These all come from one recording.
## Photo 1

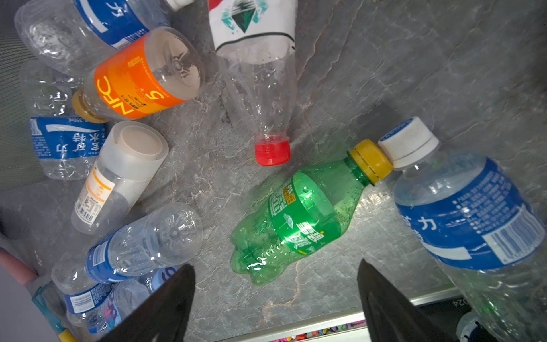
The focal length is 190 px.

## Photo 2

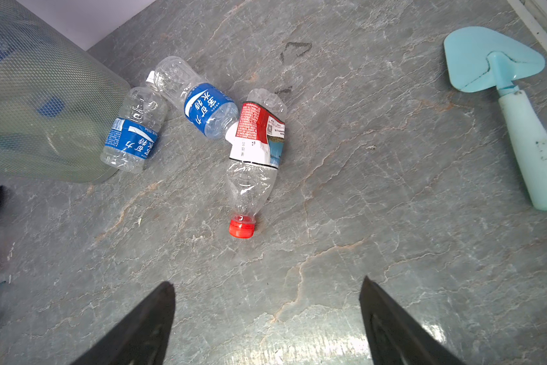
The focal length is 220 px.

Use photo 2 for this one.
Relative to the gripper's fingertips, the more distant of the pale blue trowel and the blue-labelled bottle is the pale blue trowel.
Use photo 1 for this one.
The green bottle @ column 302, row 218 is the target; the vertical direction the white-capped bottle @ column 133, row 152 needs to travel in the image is down.
